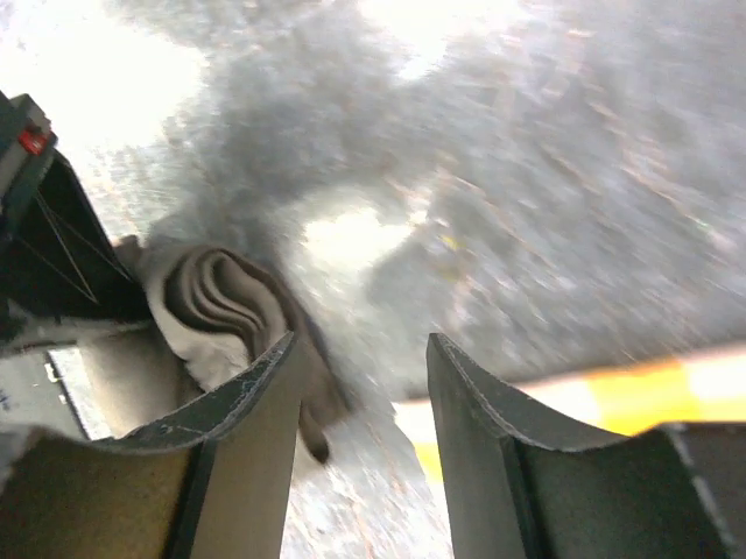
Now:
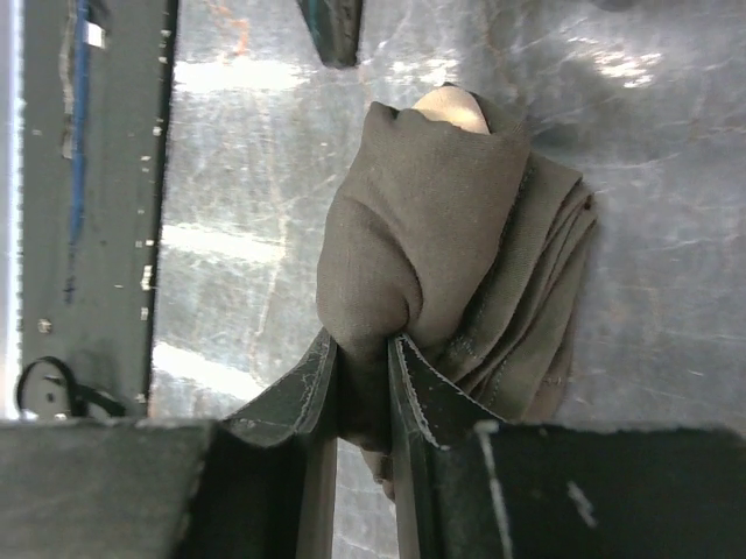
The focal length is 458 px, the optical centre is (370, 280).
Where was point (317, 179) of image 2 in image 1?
hidden
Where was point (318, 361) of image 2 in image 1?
on the gripper
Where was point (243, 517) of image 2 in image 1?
on the gripper
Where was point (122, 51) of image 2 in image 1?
out of view
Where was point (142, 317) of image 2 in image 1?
[63, 401]
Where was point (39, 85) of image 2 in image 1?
out of view
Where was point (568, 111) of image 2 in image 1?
[236, 180]
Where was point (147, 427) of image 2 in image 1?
on the gripper
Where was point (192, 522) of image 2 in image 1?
on the gripper
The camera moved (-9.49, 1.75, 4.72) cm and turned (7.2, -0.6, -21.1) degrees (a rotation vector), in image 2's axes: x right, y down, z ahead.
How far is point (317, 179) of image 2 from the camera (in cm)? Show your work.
Same point in image 1: hidden, so can't triangulate
Depth ≈ 17.6 cm
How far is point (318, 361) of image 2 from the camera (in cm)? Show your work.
Same point in image 1: it moves with the camera, so can't triangulate
Depth ≈ 11.6 cm
